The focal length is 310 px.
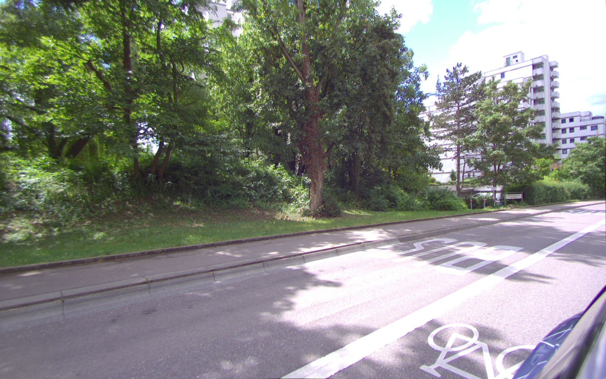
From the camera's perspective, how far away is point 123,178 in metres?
12.6

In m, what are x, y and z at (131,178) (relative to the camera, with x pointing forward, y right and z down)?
(12.74, -6.82, -0.28)

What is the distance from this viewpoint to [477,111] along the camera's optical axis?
24.0 metres

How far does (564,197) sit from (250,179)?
32.1 metres

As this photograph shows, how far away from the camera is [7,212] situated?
917 cm

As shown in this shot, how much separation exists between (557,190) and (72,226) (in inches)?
1408

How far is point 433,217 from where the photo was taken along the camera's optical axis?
14.0 meters

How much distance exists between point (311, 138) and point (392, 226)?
4938 millimetres

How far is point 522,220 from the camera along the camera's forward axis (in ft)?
45.8

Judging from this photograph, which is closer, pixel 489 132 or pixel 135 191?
pixel 135 191

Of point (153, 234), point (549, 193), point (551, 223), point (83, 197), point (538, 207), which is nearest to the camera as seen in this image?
point (153, 234)

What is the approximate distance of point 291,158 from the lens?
26.8m

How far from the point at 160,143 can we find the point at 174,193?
2207 mm

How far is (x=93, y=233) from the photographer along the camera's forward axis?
28.5 feet

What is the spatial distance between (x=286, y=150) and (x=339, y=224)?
1250 centimetres

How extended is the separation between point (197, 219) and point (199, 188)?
272cm

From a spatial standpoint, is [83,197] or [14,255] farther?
[83,197]

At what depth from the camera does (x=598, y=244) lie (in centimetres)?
823

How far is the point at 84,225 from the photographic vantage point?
369 inches

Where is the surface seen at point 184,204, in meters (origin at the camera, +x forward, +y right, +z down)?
(12.35, -4.52, 0.69)

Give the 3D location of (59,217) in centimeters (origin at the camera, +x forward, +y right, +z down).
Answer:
(942, -719, 91)

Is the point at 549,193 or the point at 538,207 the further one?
the point at 549,193

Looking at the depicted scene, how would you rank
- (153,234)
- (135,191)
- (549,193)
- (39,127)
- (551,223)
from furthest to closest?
(549,193)
(39,127)
(551,223)
(135,191)
(153,234)
